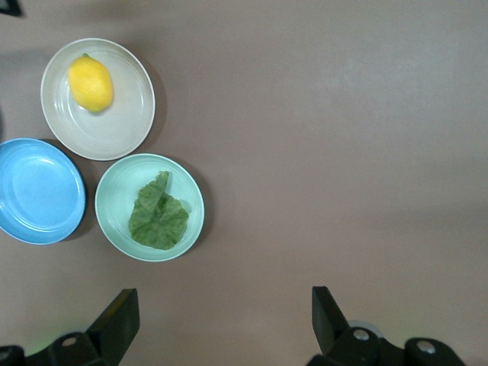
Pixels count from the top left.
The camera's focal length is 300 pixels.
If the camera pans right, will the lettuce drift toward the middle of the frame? no
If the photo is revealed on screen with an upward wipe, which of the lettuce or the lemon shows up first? the lettuce
